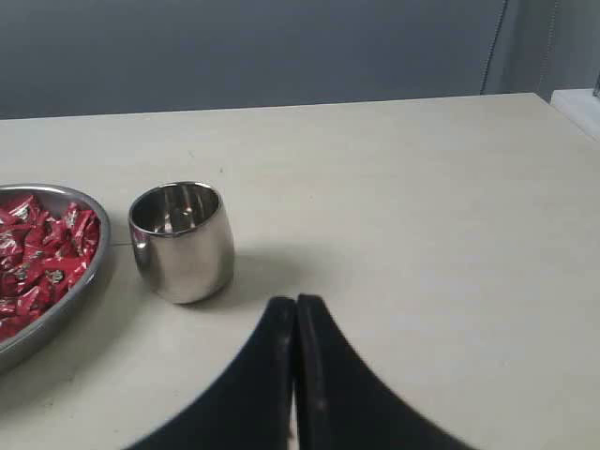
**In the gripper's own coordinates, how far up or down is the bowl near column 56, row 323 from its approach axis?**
116mm down

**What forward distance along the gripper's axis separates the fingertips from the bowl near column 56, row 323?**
171mm

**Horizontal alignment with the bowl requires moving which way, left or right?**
left

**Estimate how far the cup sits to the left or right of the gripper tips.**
76mm left

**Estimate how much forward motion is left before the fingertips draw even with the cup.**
187mm

